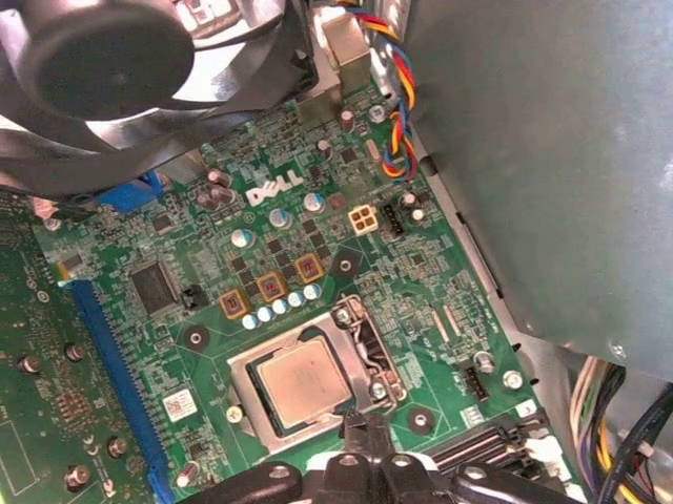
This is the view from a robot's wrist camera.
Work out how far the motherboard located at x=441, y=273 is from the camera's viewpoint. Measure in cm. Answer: 18.7 cm
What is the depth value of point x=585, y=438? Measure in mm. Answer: 172 mm
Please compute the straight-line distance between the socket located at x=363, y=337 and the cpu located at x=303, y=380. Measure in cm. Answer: 3.2 cm
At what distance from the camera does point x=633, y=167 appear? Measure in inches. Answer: 3.1 in
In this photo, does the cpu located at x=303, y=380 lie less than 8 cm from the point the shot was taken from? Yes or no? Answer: no
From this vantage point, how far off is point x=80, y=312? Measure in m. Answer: 0.181 m
